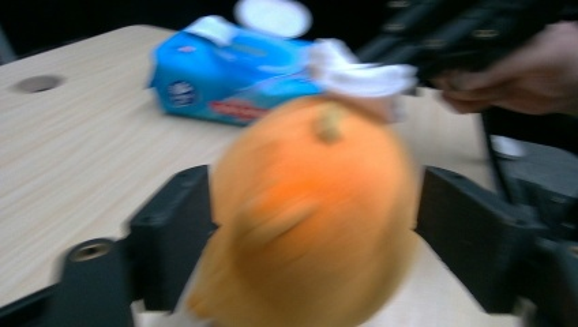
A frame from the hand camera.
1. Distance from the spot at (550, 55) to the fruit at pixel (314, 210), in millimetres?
177 millimetres
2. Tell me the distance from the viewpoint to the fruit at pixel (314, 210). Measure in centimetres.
10.6 centimetres
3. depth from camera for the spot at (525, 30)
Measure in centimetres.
16.1 centimetres
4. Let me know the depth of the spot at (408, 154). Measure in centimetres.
30.1 centimetres
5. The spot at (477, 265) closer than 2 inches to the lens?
nope
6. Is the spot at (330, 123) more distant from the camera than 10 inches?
nope
